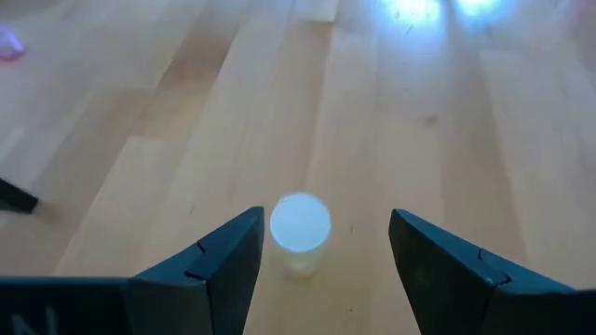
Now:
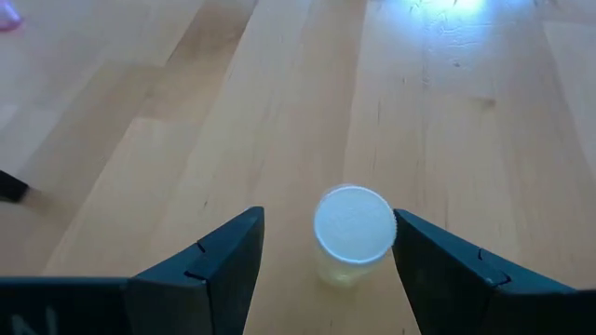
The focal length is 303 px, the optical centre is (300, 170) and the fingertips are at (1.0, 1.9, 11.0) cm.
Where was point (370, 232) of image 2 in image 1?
[308, 230]
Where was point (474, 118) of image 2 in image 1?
[417, 134]
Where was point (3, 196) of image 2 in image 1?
[18, 209]
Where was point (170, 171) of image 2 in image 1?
[161, 184]
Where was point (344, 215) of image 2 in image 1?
[289, 217]
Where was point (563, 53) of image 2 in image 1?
[495, 77]
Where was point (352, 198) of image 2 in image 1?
[296, 203]
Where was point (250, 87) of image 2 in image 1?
[229, 109]
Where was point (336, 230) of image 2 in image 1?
[286, 229]
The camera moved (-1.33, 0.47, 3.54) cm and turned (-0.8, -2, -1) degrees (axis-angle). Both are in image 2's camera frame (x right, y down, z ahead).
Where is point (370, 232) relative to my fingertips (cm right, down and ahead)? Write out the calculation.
Same point in image 1: (308, 230)
Lens distortion: small
With the camera's turn undone = (308, 230) rotated by (0.8, 2, 1) degrees = (318, 226)
Disparity in x = 318 - 370 = -52 px
Pixels from centre = 318 - 300 = 18 px
Depth = (focal length * move right - pixels from centre * move ahead) / disparity = (303 * (-1.33) - 18 * 3.54) / (-52) = (-402.99 - 63.72) / (-52) = -466.71 / (-52) = 9.0 cm
Right of the camera = (x - centre x) * depth / focal length = (370 - 300) * 9.0 / 303 = 2.1 cm
Down from the camera = (y - centre y) * depth / focal length = (232 - 170) * 9.0 / 303 = 1.8 cm
Offset = (right, down, depth) - fingertips = (2.1, 1.8, 9.0) - (1.0, 1.9, 11.0) = (1.1, -0.1, -2.0) cm
Between the fingers? yes
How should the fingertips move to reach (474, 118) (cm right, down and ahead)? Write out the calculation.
Same point in image 1: (417, 134)
Lens distortion: small
With the camera's turn undone = (417, 134) rotated by (0.8, 2, 1) degrees = (430, 131)
Disparity in x = 430 - 474 = -44 px
Pixels from centre = 430 - 300 = 130 px
Depth = (focal length * move right - pixels from centre * move ahead) / disparity = (303 * (-1.33) - 130 * 3.54) / (-44) = (-402.99 - 460.2) / (-44) = -863.19 / (-44) = 19.6 cm
Right of the camera = (x - centre x) * depth / focal length = (474 - 300) * 19.6 / 303 = 11.3 cm
Down from the camera = (y - centre y) * depth / focal length = (118 - 170) * 19.6 / 303 = -3.4 cm
Offset = (right, down, depth) - fingertips = (11.3, -3.4, 19.6) - (1.0, 1.9, 11.0) = (10.3, -5.3, 8.6) cm
Between the fingers? no
